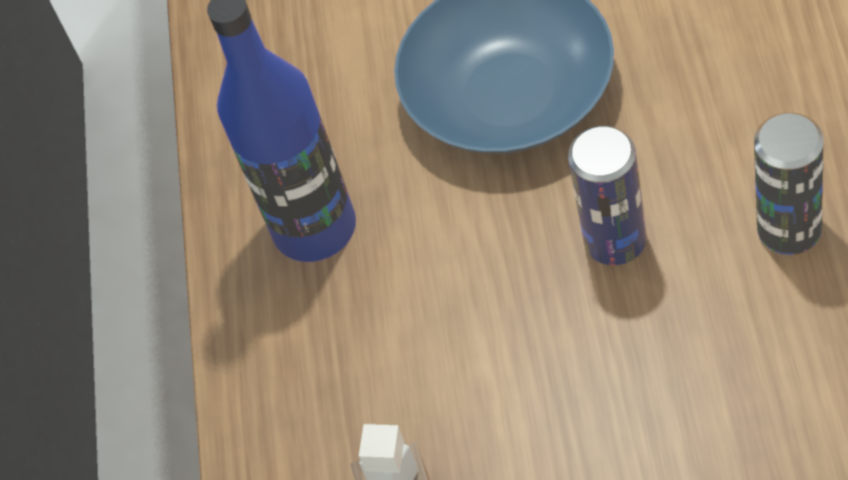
Question: In this image, is the block at <381, 448> over 10 feet away from the camera? Yes or no?
Answer: no

Question: Give me the depth of the can at <608, 195>. I need it in feet.
Answer: approximately 4.9 feet

Question: Compute the norm of the vector from the block at <381, 448> to point <427, 123>. I need it in feet.
Answer: approximately 1.2 feet

Question: Where along the depth axis is the bowl at <503, 70>, counting from the camera in feet?
Answer: approximately 5.6 feet

Question: depth of point <440, 121>
I need it in feet.
Answer: approximately 5.5 feet

Question: From where this photo was taken, how far away is point <427, 123> in feet?
Answer: approximately 5.4 feet

Question: What's the distance to point <141, 280> from the camera position in feet?
Answer: approximately 7.8 feet

Question: What's the range from the camera to point <339, 79> in feet?
Answer: approximately 5.7 feet

